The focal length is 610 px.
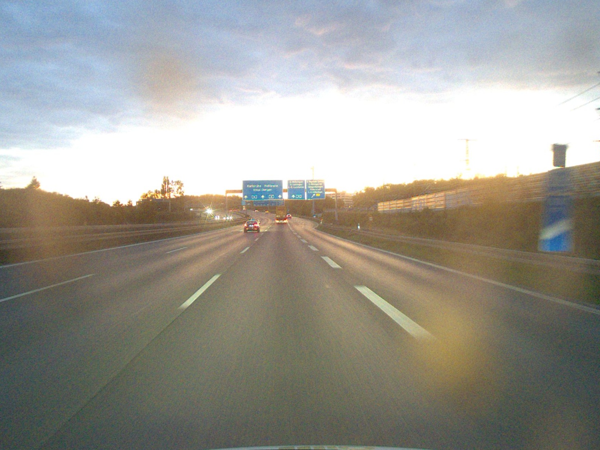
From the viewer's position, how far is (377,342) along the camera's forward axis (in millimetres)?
7665

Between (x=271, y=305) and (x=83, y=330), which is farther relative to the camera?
(x=271, y=305)

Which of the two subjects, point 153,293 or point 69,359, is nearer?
point 69,359

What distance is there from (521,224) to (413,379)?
3823cm

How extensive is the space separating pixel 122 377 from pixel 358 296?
23.7ft

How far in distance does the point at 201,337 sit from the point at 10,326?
294 cm

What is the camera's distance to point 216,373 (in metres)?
6.01

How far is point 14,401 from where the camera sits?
5.08m

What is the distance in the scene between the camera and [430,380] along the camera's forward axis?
583 cm

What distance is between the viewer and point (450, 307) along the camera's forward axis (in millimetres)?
10892

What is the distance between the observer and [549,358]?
682 cm

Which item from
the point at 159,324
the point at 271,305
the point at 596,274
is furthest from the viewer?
the point at 596,274

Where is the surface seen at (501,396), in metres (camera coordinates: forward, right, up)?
(5.35, 1.78, -1.44)

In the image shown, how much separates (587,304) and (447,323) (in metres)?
3.90

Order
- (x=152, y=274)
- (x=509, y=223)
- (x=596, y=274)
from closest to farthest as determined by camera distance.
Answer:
(x=596, y=274) < (x=152, y=274) < (x=509, y=223)

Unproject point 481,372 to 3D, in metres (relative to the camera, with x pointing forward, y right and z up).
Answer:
(6.12, 1.83, -1.41)

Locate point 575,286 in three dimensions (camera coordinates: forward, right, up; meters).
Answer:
(13.31, 6.04, -1.28)

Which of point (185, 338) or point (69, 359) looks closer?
point (69, 359)

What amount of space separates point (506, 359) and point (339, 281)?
8597mm

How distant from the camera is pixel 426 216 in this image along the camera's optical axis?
76.2 m

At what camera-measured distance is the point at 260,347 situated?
7.27 metres

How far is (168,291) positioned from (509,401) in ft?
29.3

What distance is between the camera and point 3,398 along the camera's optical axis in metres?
5.21
